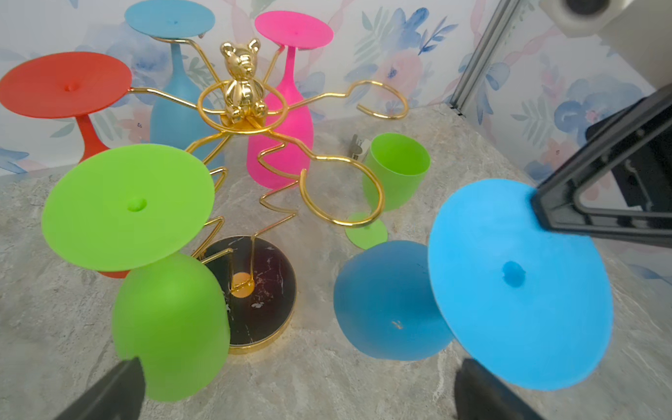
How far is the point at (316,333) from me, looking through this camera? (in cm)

45.0

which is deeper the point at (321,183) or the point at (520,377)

point at (321,183)

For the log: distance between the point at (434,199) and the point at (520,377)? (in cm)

55.7

